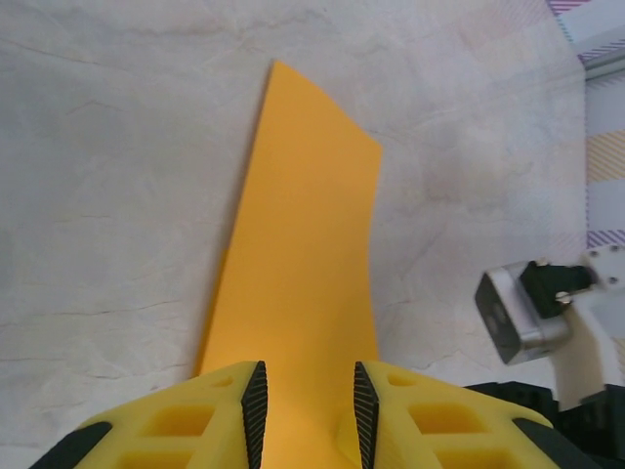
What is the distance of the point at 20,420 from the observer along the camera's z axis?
12.0 cm

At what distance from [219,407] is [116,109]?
0.122 m

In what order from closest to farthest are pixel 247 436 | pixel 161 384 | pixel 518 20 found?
pixel 247 436 → pixel 161 384 → pixel 518 20

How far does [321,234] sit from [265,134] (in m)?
0.061

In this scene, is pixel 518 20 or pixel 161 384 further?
pixel 518 20

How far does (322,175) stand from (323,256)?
45 millimetres

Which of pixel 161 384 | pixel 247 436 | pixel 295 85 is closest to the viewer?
pixel 247 436

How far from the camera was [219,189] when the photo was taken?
0.561 ft

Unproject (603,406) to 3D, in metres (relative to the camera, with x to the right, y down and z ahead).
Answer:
(0.104, 0.060, 0.133)

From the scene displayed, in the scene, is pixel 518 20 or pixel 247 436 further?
pixel 518 20

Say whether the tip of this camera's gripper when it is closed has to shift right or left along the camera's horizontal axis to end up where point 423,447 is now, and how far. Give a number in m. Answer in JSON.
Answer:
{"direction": "right", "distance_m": 0.016}

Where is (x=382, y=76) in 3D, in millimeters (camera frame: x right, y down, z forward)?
(51, -107, 257)

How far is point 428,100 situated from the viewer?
0.296 m

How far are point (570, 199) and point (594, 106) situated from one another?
238 millimetres

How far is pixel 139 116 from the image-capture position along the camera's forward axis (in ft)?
0.489

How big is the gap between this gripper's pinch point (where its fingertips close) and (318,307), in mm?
113

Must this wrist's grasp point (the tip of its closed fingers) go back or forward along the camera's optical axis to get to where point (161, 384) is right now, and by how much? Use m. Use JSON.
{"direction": "forward", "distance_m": 0.057}

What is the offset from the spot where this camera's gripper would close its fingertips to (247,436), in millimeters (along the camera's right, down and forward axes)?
(-13, 5, -17)

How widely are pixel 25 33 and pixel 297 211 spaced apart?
0.128m

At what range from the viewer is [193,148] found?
16.4cm

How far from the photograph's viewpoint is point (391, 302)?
0.251 meters

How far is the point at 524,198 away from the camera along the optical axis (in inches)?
16.70

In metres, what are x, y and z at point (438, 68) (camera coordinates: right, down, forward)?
(0.107, -0.135, 0.309)

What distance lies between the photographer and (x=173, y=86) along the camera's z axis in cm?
15.9

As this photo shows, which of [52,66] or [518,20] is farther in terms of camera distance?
[518,20]

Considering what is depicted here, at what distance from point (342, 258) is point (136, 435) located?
169 millimetres

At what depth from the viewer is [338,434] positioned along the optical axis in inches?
8.39
